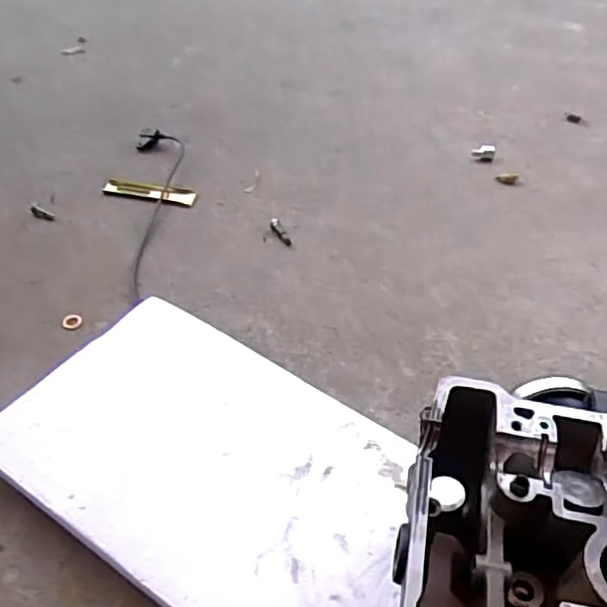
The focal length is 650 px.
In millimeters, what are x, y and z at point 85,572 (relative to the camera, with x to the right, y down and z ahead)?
(-126, 155, 374)

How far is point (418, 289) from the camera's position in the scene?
568 mm

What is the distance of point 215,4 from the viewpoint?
1.055 m

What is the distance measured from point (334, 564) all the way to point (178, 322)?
209 mm

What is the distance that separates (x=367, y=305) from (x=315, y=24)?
610mm

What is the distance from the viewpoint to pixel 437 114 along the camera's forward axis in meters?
0.800

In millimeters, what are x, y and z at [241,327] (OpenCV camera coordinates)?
(-50, 20, 523)

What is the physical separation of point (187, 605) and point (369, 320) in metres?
0.267

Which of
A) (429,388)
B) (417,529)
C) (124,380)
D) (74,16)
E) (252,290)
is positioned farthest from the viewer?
(74,16)

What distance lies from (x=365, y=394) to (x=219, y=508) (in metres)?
0.146

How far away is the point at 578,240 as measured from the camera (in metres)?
0.636

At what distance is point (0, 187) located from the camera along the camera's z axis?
62.0cm

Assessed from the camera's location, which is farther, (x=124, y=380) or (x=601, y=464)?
(x=124, y=380)

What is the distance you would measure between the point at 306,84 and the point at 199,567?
0.645 m

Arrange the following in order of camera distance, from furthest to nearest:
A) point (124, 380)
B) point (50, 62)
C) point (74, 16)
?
point (74, 16)
point (50, 62)
point (124, 380)

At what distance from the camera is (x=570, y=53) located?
0.943m

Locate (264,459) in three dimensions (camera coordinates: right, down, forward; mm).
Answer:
(-25, 99, 415)

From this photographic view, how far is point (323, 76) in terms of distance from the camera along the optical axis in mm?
858

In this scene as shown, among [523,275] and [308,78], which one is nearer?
[523,275]

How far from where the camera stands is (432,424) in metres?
0.327

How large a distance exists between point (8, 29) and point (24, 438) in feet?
2.255

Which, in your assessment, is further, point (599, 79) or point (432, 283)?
point (599, 79)

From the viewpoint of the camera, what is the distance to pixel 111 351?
1.505 feet
